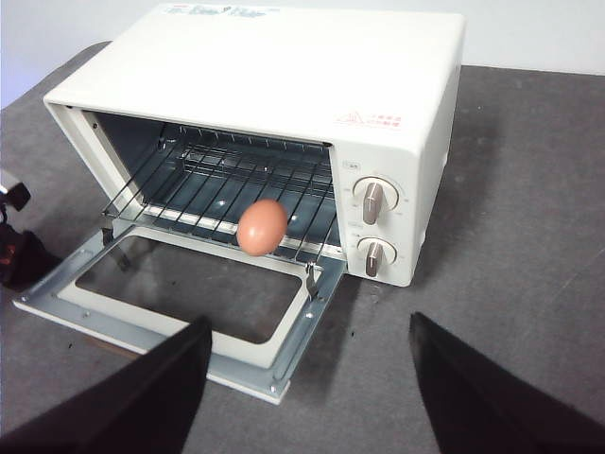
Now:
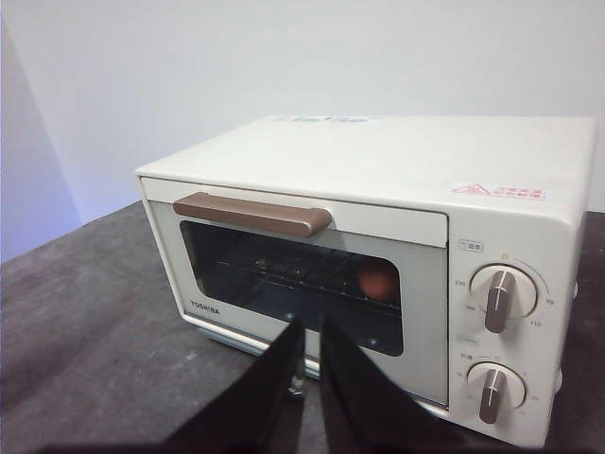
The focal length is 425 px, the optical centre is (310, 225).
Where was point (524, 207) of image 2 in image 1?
[385, 138]
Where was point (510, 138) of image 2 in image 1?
[390, 44]
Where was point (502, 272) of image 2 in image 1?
[373, 184]
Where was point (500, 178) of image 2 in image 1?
[374, 102]
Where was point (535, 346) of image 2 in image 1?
[399, 227]
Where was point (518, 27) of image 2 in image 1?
out of view
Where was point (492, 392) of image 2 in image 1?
[372, 259]
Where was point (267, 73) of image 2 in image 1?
out of view
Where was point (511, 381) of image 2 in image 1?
[386, 248]
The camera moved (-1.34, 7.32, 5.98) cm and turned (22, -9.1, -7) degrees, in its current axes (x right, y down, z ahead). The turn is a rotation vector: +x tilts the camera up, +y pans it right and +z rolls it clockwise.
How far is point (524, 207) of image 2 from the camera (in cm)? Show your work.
In image 1: (385, 138)
Lens distortion: small
With the camera's turn undone = (385, 138) rotated by (-22, 9.1, 7) degrees = (458, 318)
Disparity in y = 318 - 207 = 111 px
Pixels from centre = 318 - 225 = 93 px
Depth = (focal length * move down - pixels from centre * move ahead) / disparity = (425 * 7.32 - 93 * 5.98) / 111 = (3111 - 556.14) / 111 = 2554.86 / 111 = 23.0 cm
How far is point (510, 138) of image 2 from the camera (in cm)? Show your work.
In image 1: (390, 44)
Lens distortion: small
With the camera's turn undone = (390, 44) rotated by (-22, 9.1, 7) degrees = (465, 228)
Disparity in y = 228 - 138 = 90 px
Pixels from centre = 228 - 225 = 3 px
Depth = (focal length * move down - pixels from centre * move ahead) / disparity = (425 * 7.32 - 3 * 5.98) / 90 = (3111 - 17.94) / 90 = 3093.06 / 90 = 34.4 cm
